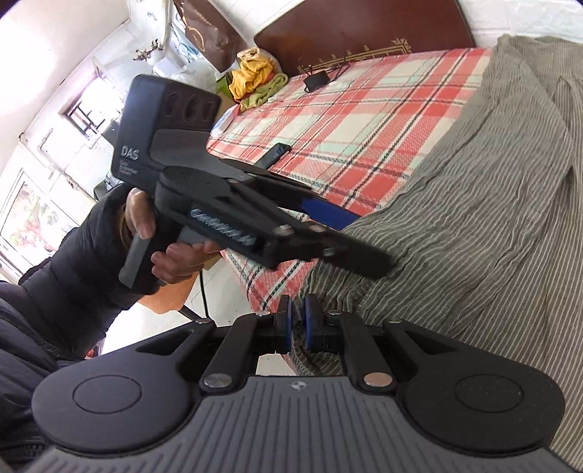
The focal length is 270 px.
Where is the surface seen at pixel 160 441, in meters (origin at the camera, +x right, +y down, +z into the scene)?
(-0.026, 0.038, 0.035)

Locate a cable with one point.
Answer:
(315,82)

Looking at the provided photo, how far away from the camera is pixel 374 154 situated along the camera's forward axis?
34.0cm

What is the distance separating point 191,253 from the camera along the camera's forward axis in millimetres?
189

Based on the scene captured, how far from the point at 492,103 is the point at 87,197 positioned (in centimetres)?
284.5

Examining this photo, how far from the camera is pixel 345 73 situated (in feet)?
2.078

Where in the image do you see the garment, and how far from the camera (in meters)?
(491, 203), 0.179 meters

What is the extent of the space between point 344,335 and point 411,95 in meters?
0.426

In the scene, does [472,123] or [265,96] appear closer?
[472,123]

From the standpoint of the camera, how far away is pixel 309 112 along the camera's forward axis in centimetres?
58.3

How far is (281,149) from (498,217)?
43.0 cm

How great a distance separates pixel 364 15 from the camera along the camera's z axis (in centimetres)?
49.2

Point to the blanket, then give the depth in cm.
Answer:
[346, 120], 44.9 cm

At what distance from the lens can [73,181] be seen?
188.2cm

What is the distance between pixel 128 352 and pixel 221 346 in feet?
0.091

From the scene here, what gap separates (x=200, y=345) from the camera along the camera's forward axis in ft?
0.246

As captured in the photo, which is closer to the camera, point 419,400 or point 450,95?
point 419,400

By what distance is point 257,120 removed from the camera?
0.821m

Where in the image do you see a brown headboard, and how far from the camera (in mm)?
(364, 28), 536 mm

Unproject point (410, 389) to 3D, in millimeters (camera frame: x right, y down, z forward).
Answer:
(25, 34, 52)

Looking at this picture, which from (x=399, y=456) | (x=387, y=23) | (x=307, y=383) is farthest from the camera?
(x=387, y=23)
